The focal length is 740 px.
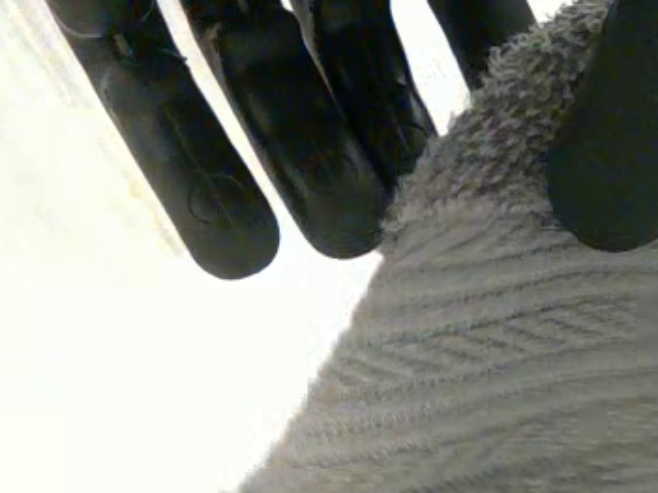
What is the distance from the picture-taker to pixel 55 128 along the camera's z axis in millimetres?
587

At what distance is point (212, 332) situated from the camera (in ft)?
1.54

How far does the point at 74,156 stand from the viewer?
0.59m

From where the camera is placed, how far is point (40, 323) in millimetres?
590

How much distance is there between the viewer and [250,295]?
19.72 inches

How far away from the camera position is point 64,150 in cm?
59.0

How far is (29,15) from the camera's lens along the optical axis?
0.57m
